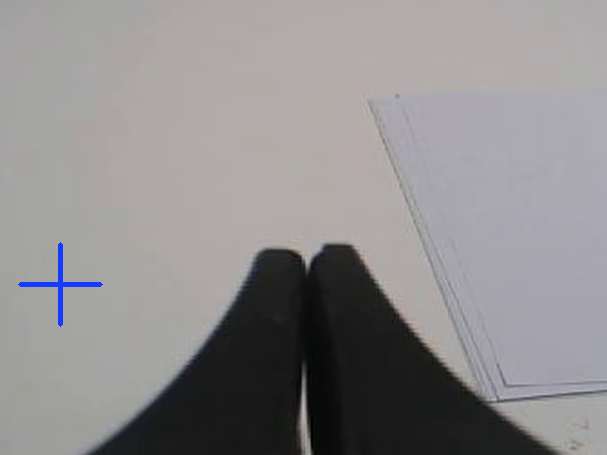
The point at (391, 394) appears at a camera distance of eight centimetres.
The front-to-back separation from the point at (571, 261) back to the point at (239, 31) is sixteen centimetres.
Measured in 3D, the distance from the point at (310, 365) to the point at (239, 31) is forty-nine centimetres.
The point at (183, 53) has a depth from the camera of fifty-four centimetres.
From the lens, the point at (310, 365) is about ten centimetres away.
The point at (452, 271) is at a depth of forty centimetres.
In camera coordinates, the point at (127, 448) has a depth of seven centimetres.
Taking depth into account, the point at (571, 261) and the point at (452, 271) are six centimetres apart.
